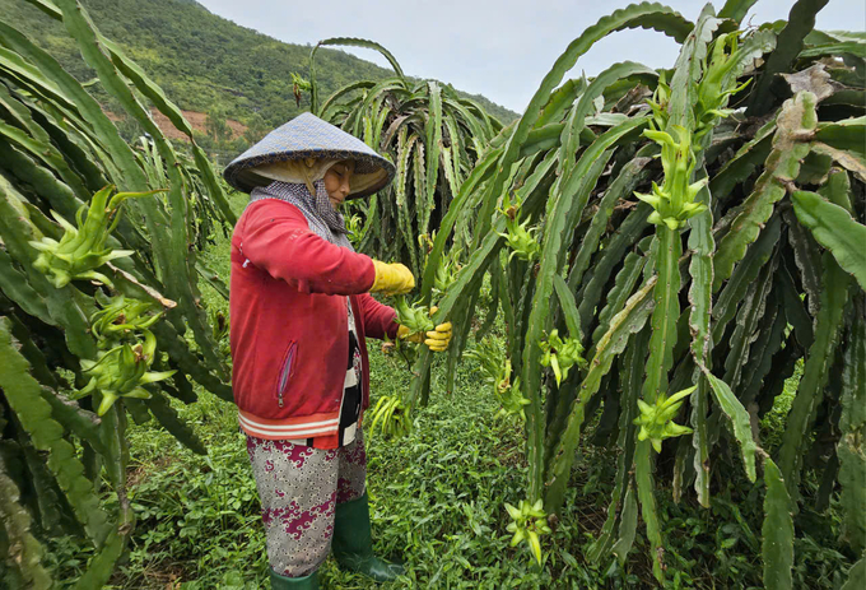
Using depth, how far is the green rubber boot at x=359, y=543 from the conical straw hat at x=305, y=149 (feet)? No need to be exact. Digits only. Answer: 5
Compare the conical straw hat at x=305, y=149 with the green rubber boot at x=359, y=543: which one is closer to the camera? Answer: conical straw hat
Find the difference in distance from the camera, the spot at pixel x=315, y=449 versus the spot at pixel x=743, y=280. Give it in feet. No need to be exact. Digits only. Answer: 1
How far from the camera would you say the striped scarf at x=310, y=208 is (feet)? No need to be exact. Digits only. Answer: 5
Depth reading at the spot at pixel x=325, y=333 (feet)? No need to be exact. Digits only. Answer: 5
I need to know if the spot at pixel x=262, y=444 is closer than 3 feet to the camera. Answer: nope
